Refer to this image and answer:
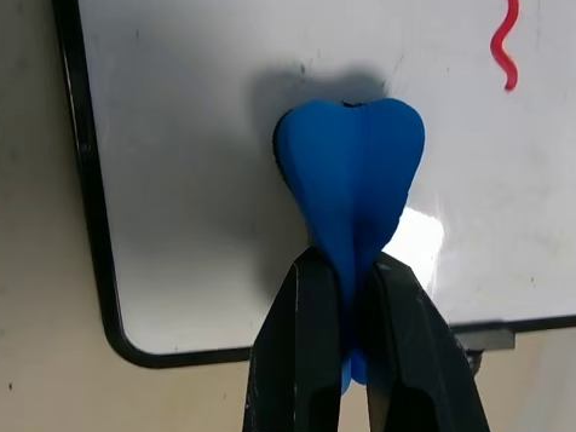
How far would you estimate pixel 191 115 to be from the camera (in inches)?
4.68

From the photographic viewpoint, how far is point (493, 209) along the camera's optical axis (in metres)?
0.140

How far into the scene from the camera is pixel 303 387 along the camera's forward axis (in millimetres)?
77

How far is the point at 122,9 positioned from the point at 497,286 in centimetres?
13.1

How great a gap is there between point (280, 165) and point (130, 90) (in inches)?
1.56

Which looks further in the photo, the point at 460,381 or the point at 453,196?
the point at 453,196

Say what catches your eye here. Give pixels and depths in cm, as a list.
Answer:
- eraser [351, 178]: 11.0 cm

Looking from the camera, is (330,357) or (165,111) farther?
(165,111)

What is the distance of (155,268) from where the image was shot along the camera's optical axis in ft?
0.426

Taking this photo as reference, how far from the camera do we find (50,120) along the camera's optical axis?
0.366ft

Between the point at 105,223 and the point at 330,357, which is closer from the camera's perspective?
the point at 330,357

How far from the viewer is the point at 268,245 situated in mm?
133

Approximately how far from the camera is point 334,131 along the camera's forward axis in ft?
0.356

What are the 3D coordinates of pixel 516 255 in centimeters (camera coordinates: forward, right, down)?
(14.6, 7.2, 1.3)

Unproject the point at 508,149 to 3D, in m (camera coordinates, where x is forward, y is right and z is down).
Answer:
(0.134, 0.063, -0.019)

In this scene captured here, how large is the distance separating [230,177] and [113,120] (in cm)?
3.1

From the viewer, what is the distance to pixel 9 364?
0.377 ft

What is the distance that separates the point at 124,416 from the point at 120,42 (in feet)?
0.343
